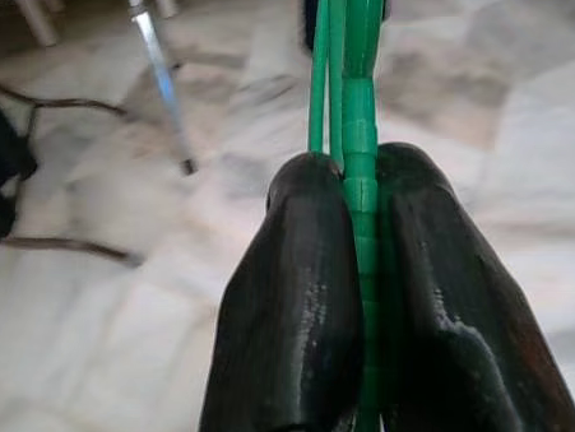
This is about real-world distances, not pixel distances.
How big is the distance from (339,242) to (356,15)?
44 mm

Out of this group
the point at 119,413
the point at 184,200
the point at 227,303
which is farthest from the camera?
the point at 184,200

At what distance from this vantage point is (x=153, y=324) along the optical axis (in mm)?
880

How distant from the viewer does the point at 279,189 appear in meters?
0.08

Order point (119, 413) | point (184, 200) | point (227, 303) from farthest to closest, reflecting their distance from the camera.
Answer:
point (184, 200)
point (119, 413)
point (227, 303)

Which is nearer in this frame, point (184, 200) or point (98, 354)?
point (98, 354)

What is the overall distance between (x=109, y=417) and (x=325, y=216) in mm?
846

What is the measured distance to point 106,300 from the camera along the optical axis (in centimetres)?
92.0

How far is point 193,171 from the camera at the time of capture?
1.10m

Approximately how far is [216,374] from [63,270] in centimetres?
100.5

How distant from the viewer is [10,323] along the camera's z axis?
91.5 cm

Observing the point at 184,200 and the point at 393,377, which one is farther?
the point at 184,200

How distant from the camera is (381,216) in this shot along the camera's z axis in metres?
0.08

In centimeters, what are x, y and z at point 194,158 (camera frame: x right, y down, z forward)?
(-20.7, -12.8, 113.4)

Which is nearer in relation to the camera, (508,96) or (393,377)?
(393,377)

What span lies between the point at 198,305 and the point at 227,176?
30.5 centimetres

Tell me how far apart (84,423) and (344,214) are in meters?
0.86

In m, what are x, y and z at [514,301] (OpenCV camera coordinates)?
(0.028, 0.010, 0.063)

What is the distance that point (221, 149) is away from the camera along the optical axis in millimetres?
1140

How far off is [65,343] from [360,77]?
2.994ft

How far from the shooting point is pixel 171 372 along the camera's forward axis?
82.8cm

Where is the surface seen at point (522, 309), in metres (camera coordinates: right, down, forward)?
(0.029, 0.011, 0.063)

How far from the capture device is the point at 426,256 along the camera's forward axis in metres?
0.06
